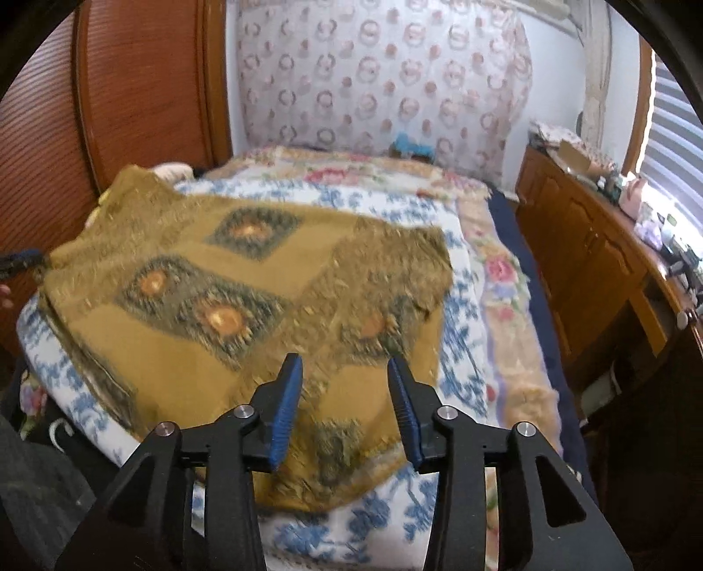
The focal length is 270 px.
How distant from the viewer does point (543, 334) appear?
559mm

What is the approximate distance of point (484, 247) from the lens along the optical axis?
80.5 centimetres

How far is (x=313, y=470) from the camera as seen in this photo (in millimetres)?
142

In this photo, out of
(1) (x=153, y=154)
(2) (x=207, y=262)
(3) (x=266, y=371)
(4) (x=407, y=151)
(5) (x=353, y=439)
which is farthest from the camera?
(4) (x=407, y=151)

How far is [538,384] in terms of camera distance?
44.4 cm

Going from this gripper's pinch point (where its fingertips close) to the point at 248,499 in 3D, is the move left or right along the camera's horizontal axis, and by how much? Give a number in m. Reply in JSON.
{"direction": "left", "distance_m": 0.023}

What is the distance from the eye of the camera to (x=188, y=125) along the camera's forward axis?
99.4 cm

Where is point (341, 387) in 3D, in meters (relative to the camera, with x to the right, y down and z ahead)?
(-0.002, 0.066, 0.177)

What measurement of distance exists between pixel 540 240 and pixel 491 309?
1223 mm

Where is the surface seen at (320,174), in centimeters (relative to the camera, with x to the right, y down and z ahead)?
(-10.7, -54.8, 118.6)

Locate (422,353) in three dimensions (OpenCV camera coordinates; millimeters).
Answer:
(62, 50, 205)

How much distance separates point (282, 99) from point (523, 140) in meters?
1.936

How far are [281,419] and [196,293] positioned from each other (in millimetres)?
203

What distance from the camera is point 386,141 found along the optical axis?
184.7cm

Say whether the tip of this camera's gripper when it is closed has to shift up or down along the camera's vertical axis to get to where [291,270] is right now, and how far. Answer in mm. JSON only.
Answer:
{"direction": "up", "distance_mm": 56}

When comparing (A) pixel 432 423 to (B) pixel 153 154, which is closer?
(A) pixel 432 423

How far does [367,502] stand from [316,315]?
14.9 cm

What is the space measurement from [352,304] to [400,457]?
132 millimetres

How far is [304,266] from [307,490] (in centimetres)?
20.2

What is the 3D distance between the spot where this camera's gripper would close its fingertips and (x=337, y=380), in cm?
5.7

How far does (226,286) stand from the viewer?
0.813ft

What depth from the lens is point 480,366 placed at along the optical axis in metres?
0.203

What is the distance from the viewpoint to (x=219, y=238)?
30.5cm

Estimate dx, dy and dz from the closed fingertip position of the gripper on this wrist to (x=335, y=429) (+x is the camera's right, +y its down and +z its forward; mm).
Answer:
(-6, 53, 29)

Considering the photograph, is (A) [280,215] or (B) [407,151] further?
(B) [407,151]

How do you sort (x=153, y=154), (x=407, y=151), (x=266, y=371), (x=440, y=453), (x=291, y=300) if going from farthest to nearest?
1. (x=407, y=151)
2. (x=153, y=154)
3. (x=291, y=300)
4. (x=266, y=371)
5. (x=440, y=453)

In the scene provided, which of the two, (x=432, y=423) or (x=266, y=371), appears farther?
(x=266, y=371)
